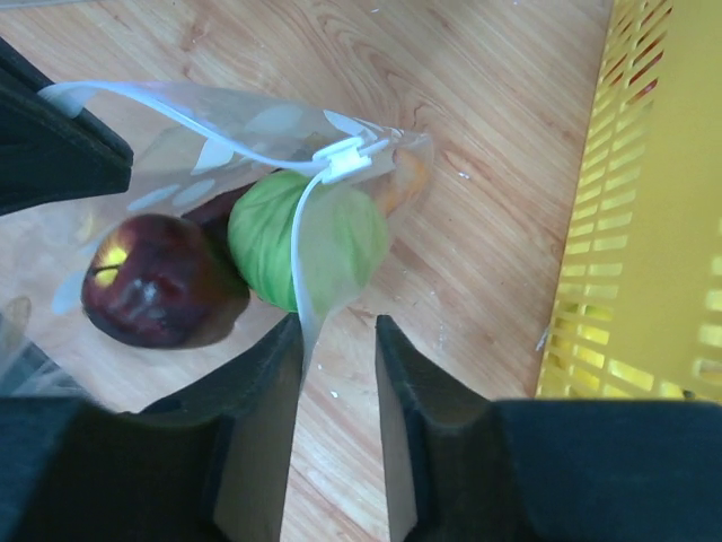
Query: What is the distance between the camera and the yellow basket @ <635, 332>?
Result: Approx. 24.1 cm
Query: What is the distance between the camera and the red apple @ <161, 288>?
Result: Approx. 21.6 cm
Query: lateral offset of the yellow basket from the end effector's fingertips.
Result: 16.0 cm to the right
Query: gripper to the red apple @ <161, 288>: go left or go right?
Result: Left
